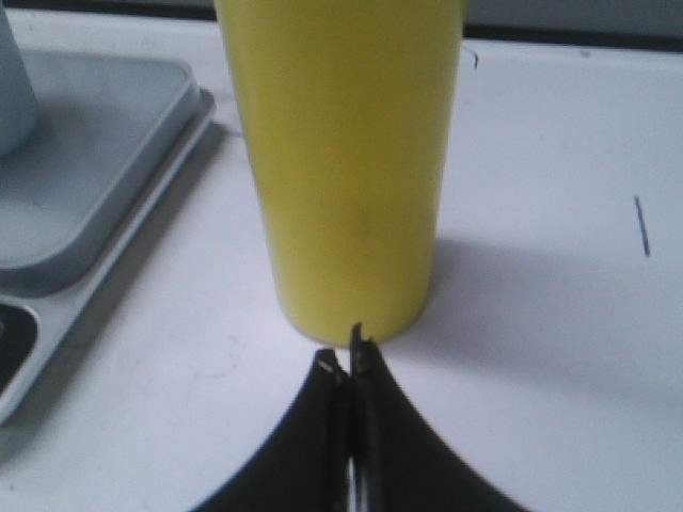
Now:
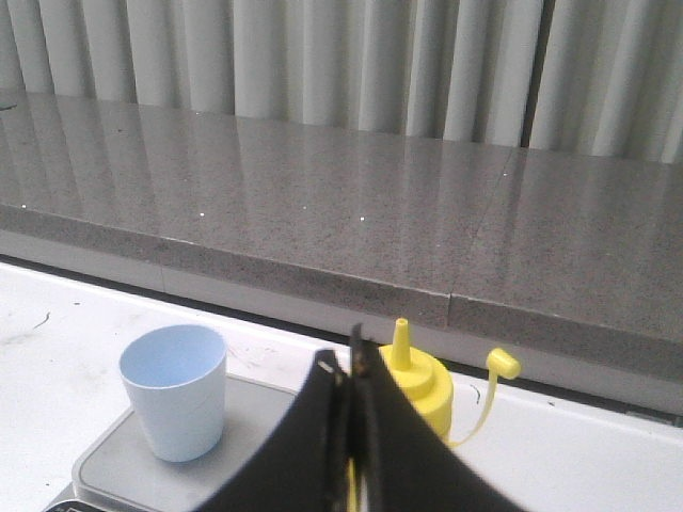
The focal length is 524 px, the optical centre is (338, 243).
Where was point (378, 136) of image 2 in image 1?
out of view
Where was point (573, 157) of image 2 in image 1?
out of view
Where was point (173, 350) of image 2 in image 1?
out of view
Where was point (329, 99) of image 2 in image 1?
out of view
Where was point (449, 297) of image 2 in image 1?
out of view
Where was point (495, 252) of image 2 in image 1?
out of view
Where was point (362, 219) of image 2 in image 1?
out of view
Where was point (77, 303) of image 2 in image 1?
out of view
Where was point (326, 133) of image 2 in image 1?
out of view
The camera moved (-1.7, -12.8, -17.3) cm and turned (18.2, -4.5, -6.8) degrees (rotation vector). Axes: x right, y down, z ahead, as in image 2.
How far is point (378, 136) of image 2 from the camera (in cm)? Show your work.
Match in image 1: out of view, so can't triangulate
Depth ~ 112.3 cm
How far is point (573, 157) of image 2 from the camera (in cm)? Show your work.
Match in image 1: out of view, so can't triangulate
Depth ~ 100.6 cm
